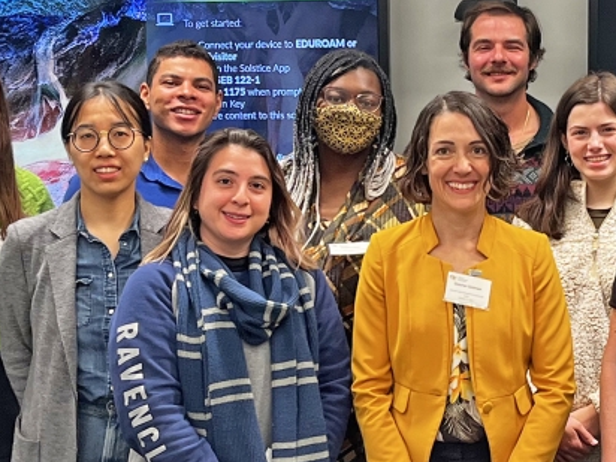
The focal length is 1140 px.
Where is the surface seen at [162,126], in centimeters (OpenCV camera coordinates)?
(-36, -26, 301)

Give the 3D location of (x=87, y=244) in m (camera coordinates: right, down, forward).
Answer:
(-0.46, 0.03, 2.56)

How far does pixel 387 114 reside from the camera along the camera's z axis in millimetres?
2804

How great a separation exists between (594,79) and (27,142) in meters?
1.97

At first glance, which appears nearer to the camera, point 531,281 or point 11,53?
point 531,281

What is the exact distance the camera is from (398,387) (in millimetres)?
2387

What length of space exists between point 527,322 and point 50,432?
3.38ft

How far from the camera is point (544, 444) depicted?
7.51 feet

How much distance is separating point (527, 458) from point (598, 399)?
289 millimetres

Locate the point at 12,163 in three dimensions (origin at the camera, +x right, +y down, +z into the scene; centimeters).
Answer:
(-69, -16, 286)

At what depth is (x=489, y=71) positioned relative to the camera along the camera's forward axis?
2.99m

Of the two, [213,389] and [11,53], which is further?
[11,53]

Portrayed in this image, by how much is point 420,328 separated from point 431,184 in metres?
0.31

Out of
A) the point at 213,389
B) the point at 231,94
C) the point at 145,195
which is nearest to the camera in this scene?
the point at 213,389

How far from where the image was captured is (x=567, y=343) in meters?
2.36

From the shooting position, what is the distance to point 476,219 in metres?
2.42

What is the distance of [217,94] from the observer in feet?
10.1

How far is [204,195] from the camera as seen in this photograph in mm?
2394

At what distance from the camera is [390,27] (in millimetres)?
3638

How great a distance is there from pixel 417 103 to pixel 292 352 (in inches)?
59.6

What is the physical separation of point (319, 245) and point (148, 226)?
0.39m

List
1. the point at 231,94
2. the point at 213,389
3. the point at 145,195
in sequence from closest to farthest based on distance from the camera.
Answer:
the point at 213,389, the point at 145,195, the point at 231,94

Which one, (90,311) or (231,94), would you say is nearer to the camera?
(90,311)
